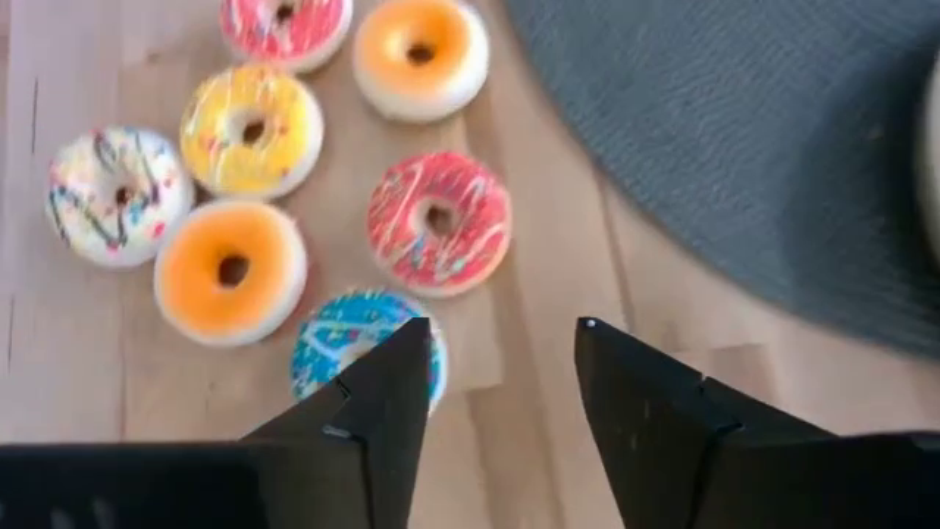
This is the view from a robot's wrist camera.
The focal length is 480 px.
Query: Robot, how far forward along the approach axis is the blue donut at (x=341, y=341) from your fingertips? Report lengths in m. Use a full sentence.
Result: Counting only the direction the gripper points, the blue donut at (x=341, y=341) is ahead of the jaw tips by 0.034m.
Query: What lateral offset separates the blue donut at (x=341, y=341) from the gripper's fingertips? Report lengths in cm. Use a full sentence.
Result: To be in line with the blue donut at (x=341, y=341), the fingertips should slide 4.9cm to the left.
